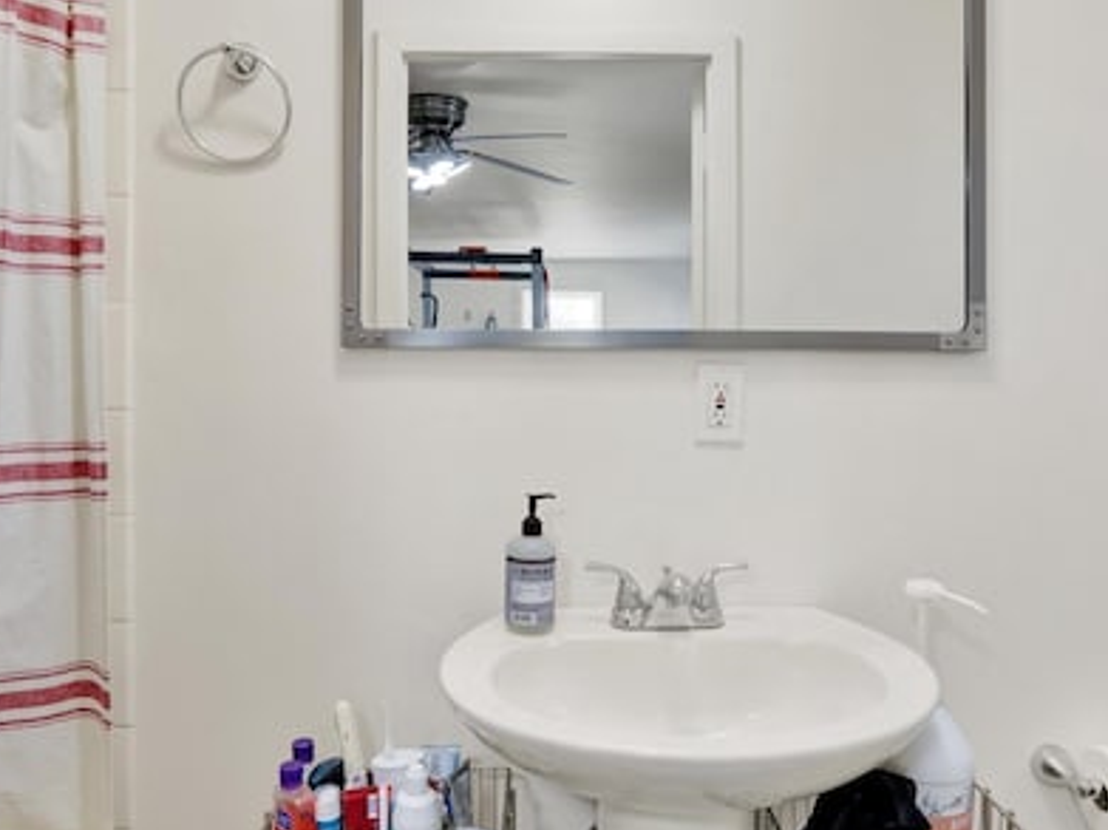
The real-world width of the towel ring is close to 0.16 m.
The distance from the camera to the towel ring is 1.38 m.
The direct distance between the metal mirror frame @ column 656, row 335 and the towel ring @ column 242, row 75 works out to 0.65 m.
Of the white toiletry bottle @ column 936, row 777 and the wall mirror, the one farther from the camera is the wall mirror.
